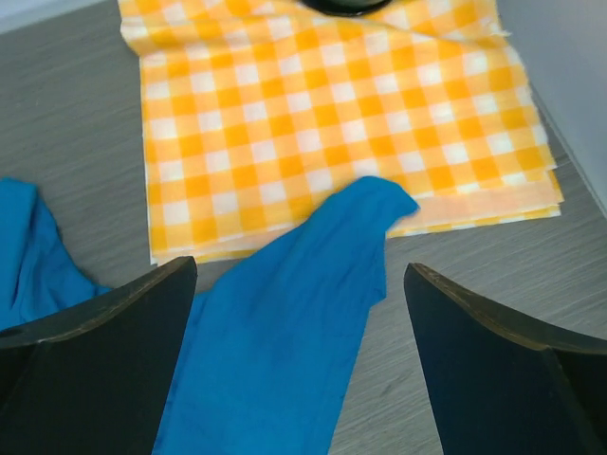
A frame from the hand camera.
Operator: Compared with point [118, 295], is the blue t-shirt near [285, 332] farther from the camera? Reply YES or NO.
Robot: YES
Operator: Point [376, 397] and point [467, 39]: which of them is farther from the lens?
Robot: point [467, 39]
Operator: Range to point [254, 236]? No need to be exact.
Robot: roughly 39 cm
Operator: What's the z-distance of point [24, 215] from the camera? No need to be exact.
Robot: roughly 37 cm
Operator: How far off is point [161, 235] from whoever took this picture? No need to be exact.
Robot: roughly 39 cm
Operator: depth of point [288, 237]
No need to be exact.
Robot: roughly 38 cm
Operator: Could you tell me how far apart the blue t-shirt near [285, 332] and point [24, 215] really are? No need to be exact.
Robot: roughly 29 cm
